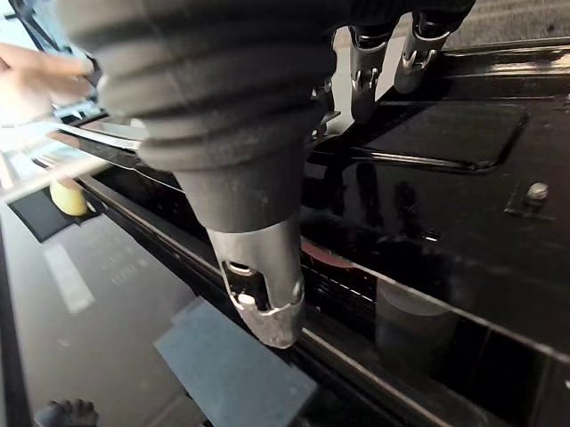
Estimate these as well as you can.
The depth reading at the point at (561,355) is 5.1 cm.
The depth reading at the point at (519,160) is 11.1 cm.
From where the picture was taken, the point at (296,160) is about 6.1 cm away.
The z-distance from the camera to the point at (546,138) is 10.4 cm.
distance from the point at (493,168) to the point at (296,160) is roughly 10.7 cm
